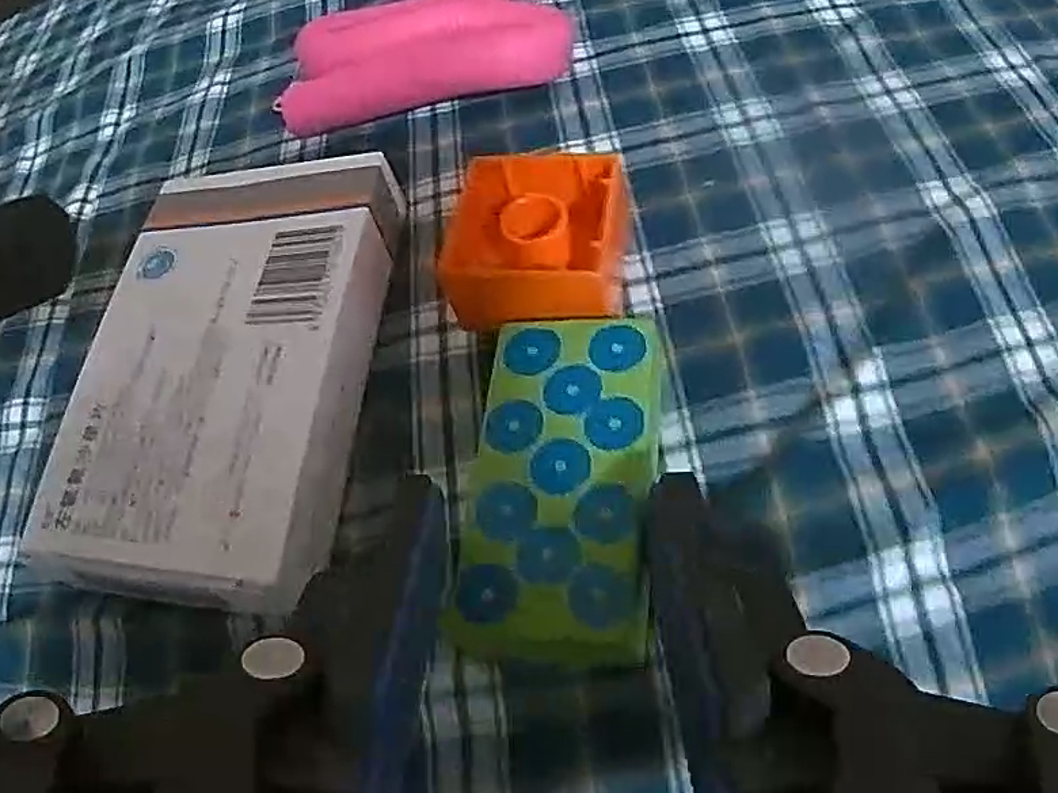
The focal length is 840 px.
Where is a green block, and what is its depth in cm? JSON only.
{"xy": [556, 491], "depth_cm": 13.0}
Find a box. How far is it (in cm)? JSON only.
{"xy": [221, 380], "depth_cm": 15.1}
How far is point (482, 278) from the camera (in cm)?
15.2
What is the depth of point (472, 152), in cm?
20.7
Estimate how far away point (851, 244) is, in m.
0.167
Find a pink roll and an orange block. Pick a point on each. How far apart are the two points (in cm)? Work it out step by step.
Pink roll: pixel (432, 65), depth ≈ 20.8 cm
Orange block: pixel (536, 251), depth ≈ 15.1 cm
Gap across the image ≈ 5.7 cm
Depth gap = 20.8 − 15.1 = 5.7 cm
Total distance = √(gap across the image² + depth gap²) = √(5.7² + 5.7²) = 8.1 cm
